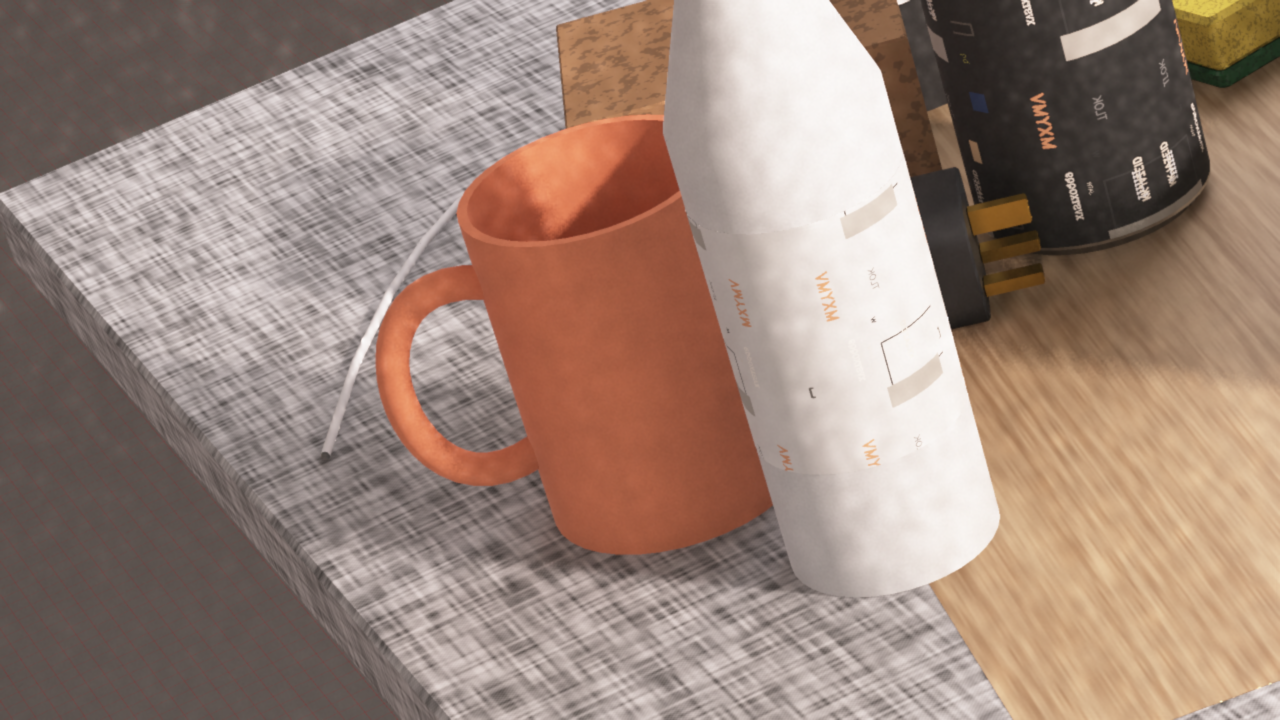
Q1. Has the mug near (x=592, y=345) got more than 7 feet of space between it and the camera? Format: JSON
A1. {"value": false}

Q2. Depth estimate for pixel (x=448, y=243), please. (Unit: feet) Format: JSON
A2. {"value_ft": 4.9}

Q3. Pixel (x=45, y=219) vs pixel (x=804, y=470): is the first one nearer the camera? Format: JSON
A3. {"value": false}

Q4. What's the distance between pixel (x=804, y=470) and pixel (x=582, y=79)? (Unit: feet) Format: JSON
A4. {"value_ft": 0.8}

Q5. What's the camera depth reading for pixel (x=1086, y=323)? (Unit: feet) Format: JSON
A5. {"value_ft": 4.4}

Q6. Give me the range from the camera to pixel (x=1211, y=46). (Unit: feet) Format: JSON
A6. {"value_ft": 4.7}

Q7. Estimate depth: pixel (x=1037, y=253). (Unit: feet) Format: JSON
A7. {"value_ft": 4.5}

Q8. Say how far pixel (x=1211, y=46) is from the mug near (x=592, y=345). (Unit: feet) Format: JSON
A8. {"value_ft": 0.9}

